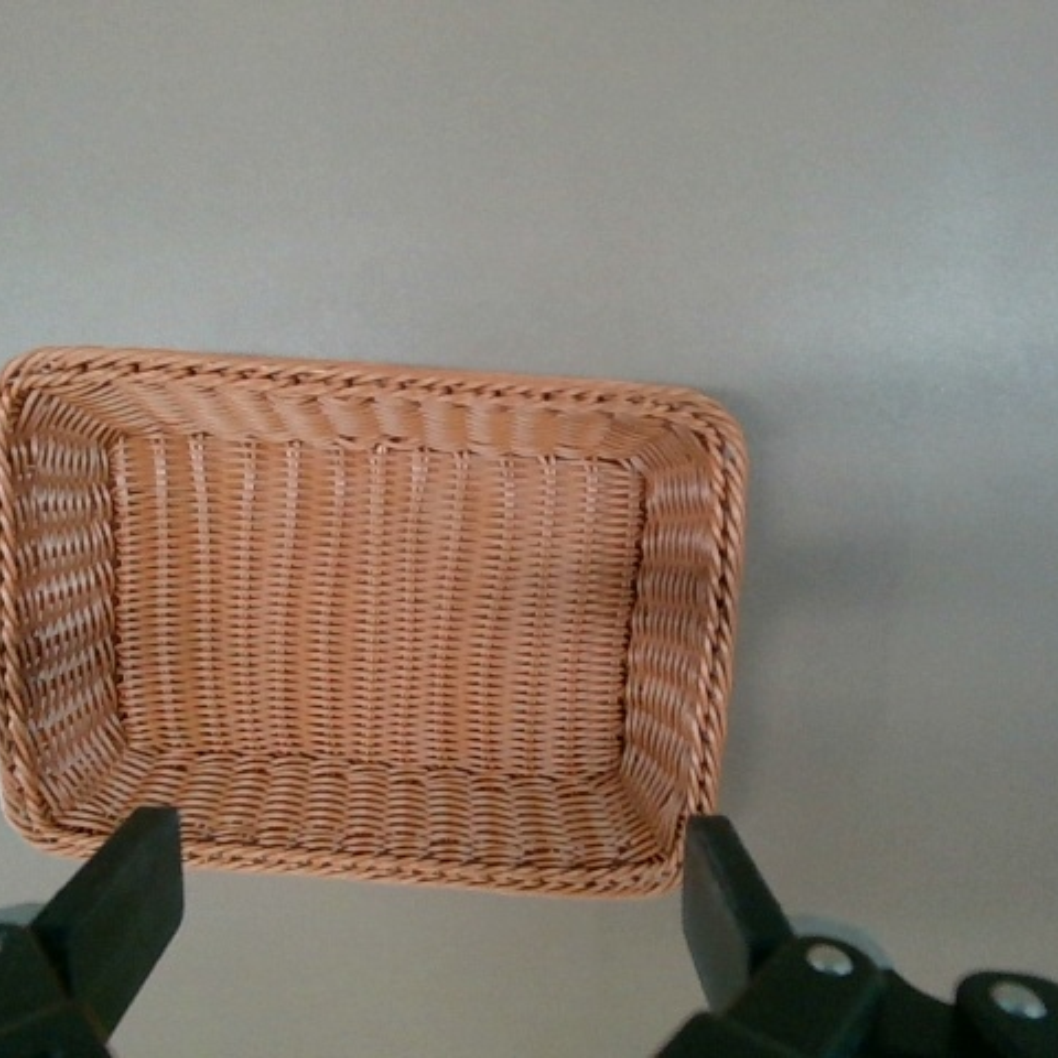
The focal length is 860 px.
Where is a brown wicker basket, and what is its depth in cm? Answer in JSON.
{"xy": [395, 622], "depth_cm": 45.1}
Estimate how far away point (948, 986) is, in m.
0.483
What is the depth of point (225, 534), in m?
0.442
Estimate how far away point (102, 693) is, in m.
0.450
